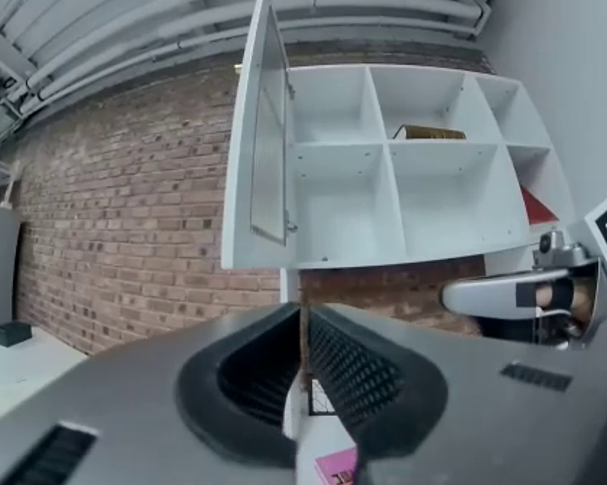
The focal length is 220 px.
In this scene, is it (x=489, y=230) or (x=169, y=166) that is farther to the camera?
(x=169, y=166)

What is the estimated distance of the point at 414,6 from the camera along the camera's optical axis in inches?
25.23

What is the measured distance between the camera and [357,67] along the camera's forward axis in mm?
564

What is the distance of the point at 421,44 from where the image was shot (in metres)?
0.911

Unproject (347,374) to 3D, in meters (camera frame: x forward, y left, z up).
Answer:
(0.085, -0.018, -0.055)

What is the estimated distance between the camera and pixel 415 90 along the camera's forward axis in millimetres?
650

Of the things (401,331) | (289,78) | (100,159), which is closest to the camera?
(401,331)

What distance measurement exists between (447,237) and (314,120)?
69.5cm

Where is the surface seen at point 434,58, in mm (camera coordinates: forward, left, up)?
(891, -800, 1058)

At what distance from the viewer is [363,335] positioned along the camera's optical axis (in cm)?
8.1

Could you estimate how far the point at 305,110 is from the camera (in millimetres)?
776

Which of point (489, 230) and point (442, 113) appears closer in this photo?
point (489, 230)

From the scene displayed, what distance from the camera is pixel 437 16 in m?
0.744

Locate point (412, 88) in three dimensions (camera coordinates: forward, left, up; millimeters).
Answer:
(643, -422, 565)

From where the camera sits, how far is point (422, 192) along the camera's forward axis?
29.41 inches

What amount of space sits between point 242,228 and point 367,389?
20.5 centimetres

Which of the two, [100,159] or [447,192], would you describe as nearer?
[447,192]

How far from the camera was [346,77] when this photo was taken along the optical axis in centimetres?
60.6

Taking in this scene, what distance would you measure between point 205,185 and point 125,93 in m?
1.119

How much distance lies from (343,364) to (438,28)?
1.634m

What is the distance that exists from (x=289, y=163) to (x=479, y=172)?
0.668m

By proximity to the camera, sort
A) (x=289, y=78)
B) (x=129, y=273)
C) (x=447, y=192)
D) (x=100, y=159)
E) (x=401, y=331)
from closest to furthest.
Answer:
1. (x=401, y=331)
2. (x=289, y=78)
3. (x=447, y=192)
4. (x=129, y=273)
5. (x=100, y=159)

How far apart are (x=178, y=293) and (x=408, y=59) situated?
1672 millimetres
